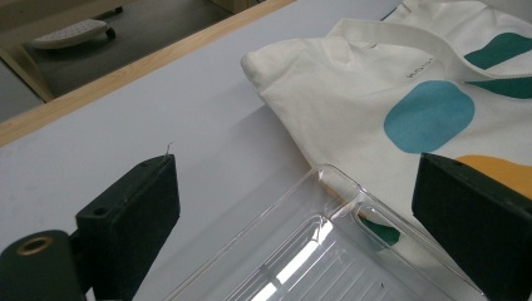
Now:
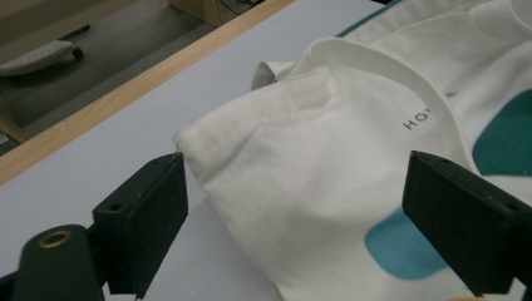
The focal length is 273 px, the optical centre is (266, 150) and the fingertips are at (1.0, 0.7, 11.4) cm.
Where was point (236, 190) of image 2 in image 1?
[288, 89]
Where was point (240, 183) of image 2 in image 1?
[291, 84]
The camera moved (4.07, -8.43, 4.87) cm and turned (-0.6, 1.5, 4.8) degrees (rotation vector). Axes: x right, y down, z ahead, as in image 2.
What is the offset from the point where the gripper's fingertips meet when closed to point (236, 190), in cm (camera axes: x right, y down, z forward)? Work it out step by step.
Same point in image 1: (288, 89)
Lens distortion: small
Corrected for the turn = (288, 89) rotated by (0.6, -1.5, -4.8) degrees = (276, 85)
Parallax in y = 85 − 190 = -105 px
Pixels from centre = 85 − 150 = -65 px
Depth = (focal length × move down − pixels from centre × move ahead) ÷ parallax = (273 × (-8.43) − (-65) × 4.87) ÷ (-105) = (-2301.39 − (-316.55)) ÷ (-105) = -1984.84 ÷ (-105) = 18.9 cm
Right of the camera = (x − centre x) × depth ÷ focal length = (236 − 266) × 18.9 ÷ 273 = -2.1 cm
Down from the camera = (y − centre y) × depth ÷ focal length = (190 − 150) × 18.9 ÷ 273 = 2.8 cm
Offset = (right, down, depth) − fingertips = (-2.1, 2.8, 18.9) − (1.0, 0.7, 11.4) = (-3.1, 2.1, 7.5) cm
Would closing now pinch that exact spot? no
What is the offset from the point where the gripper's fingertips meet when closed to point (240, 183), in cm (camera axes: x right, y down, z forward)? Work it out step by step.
Same point in image 1: (291, 84)
Lens distortion: small
Corrected for the turn = (291, 84) rotated by (0.6, -1.5, -4.8) degrees = (278, 80)
Parallax in y = 80 − 183 = -103 px
Pixels from centre = 80 − 150 = -70 px
Depth = (focal length × move down − pixels from centre × move ahead) ÷ parallax = (273 × (-8.43) − (-70) × 4.87) ÷ (-103) = (-2301.39 − (-340.9)) ÷ (-103) = -1960.49 ÷ (-103) = 19.0 cm
Right of the camera = (x − centre x) × depth ÷ focal length = (240 − 266) × 19.0 ÷ 273 = -1.8 cm
Down from the camera = (y − centre y) × depth ÷ focal length = (183 − 150) × 19.0 ÷ 273 = 2.3 cm
Offset = (right, down, depth) − fingertips = (-1.8, 2.3, 19.0) − (1.0, 0.7, 11.4) = (-2.8, 1.6, 7.6) cm
Would closing now pinch that exact spot? no
